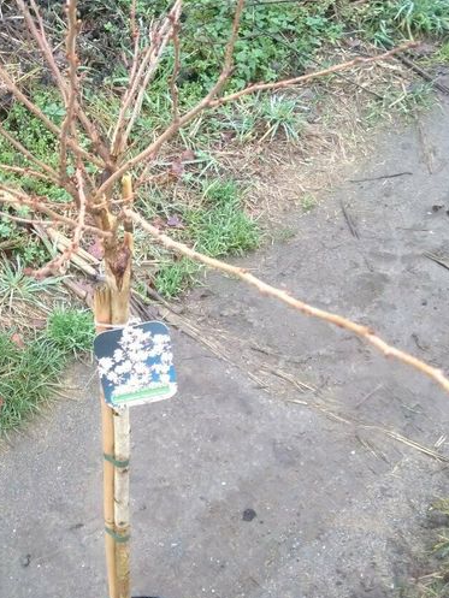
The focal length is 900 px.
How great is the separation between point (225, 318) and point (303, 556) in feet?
3.43

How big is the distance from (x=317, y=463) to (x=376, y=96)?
2251 millimetres

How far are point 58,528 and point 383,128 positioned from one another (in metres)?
2.62

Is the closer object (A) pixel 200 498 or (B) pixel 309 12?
(A) pixel 200 498

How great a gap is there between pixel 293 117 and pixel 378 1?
1102mm

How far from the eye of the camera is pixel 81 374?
10.9 feet

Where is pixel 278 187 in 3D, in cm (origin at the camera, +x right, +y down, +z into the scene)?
(24, -51, 414)

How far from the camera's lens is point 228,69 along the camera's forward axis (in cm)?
168

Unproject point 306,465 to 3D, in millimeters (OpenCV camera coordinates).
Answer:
(276, 565, 3108)

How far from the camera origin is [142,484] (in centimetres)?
301

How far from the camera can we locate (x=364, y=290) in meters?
3.72

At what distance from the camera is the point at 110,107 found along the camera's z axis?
4074mm

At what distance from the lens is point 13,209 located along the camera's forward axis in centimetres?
375

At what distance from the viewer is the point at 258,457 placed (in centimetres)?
312

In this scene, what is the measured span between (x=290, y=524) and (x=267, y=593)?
26 centimetres

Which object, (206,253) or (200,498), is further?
(206,253)

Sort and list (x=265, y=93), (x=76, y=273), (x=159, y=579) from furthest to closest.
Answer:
(x=265, y=93)
(x=76, y=273)
(x=159, y=579)

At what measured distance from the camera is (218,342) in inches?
137

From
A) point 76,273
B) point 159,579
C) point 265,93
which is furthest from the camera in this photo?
point 265,93

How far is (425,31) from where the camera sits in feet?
16.3

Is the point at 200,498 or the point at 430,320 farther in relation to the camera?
the point at 430,320

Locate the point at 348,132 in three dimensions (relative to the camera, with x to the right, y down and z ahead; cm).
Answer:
(60, -81, 445)

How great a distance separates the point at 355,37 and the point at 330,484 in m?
2.72
